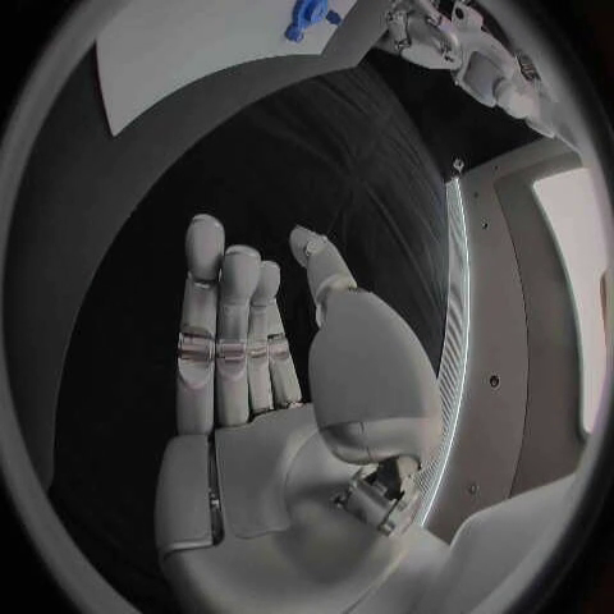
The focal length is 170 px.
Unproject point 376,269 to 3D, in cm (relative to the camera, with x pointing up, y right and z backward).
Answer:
(17.0, 41.6, -90.3)

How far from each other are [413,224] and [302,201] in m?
1.038

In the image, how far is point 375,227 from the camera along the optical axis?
3.046 feet

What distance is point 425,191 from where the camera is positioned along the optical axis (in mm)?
1413

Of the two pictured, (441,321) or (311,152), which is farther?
(441,321)

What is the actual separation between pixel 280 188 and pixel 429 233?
1.465 m

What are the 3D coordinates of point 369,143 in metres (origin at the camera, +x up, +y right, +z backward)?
(0.964, 0.494, -1.001)

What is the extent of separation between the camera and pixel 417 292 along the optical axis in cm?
111.0

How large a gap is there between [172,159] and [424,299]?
1.507 metres

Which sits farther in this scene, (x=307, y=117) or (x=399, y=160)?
(x=399, y=160)

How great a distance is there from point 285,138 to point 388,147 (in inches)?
40.78

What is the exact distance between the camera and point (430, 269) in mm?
1258

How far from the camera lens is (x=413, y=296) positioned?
3.534ft

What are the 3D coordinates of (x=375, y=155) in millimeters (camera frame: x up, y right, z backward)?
(896, 541, -1020)

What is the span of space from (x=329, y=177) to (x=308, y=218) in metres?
0.263

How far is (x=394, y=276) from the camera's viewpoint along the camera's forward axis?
3.212 ft

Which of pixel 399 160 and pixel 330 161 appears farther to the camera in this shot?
pixel 399 160

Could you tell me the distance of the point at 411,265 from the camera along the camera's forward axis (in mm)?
1092

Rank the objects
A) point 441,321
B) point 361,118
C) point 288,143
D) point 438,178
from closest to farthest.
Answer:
point 288,143 → point 361,118 → point 441,321 → point 438,178

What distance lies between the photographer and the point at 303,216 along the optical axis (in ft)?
2.314

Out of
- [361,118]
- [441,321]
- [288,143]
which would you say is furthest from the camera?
[441,321]

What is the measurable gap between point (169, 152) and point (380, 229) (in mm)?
1058

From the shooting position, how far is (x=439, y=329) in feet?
4.237
